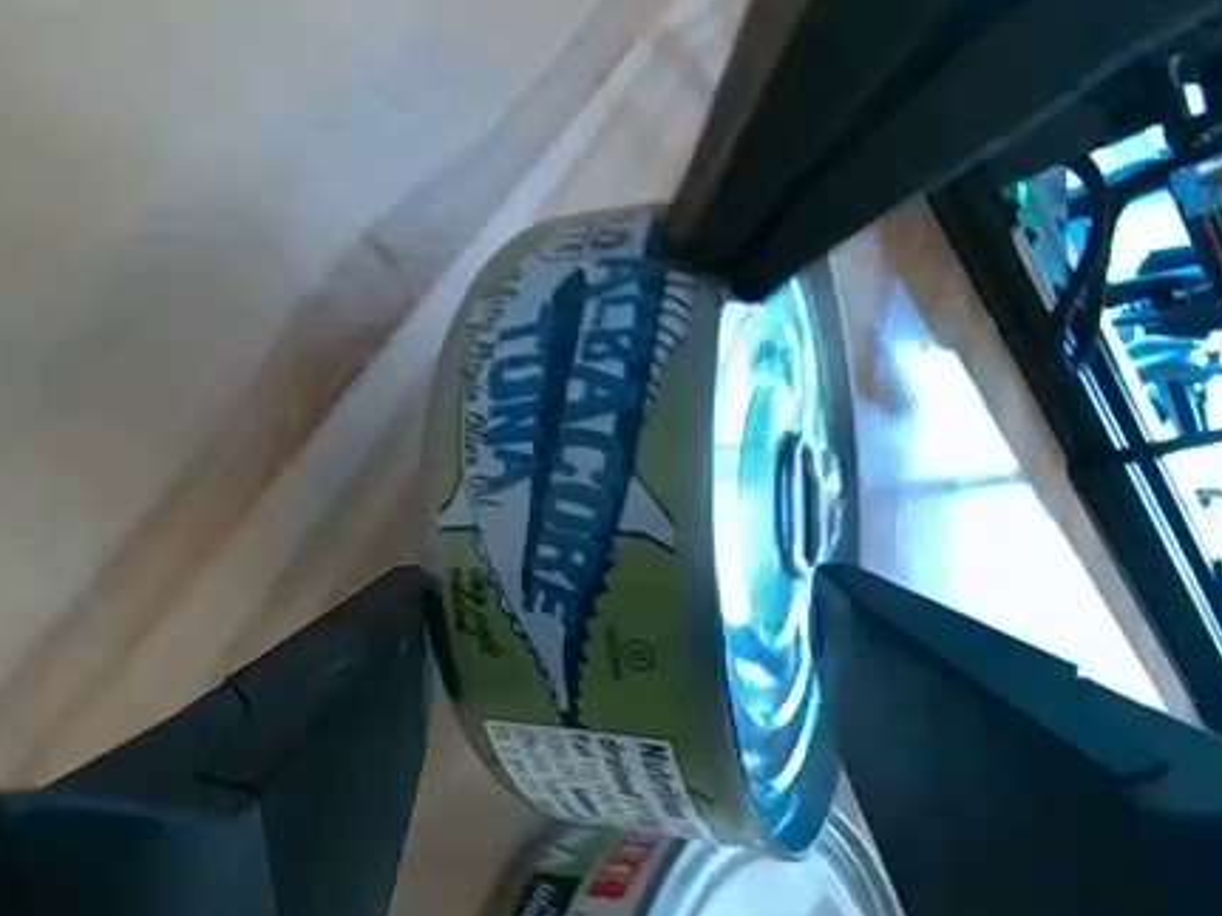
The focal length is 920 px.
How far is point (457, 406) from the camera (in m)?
0.100
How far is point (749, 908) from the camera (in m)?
0.141
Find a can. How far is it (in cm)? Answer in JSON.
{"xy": [636, 426], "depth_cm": 8.9}
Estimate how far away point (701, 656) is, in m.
0.087
